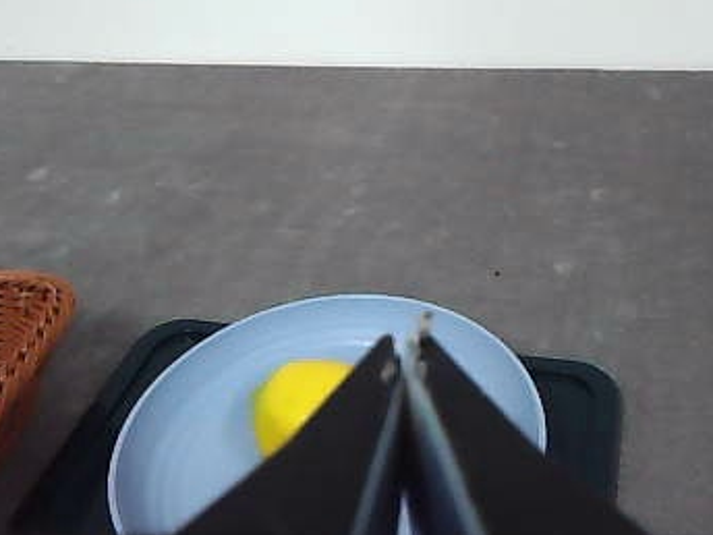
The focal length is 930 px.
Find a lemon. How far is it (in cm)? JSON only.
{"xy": [297, 388], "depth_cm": 41.8}
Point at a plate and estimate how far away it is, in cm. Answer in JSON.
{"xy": [187, 446], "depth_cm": 45.7}
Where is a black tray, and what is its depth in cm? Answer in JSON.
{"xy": [583, 401], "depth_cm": 47.3}
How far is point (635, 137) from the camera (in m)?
0.702
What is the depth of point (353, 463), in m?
0.092
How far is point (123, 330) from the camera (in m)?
0.557
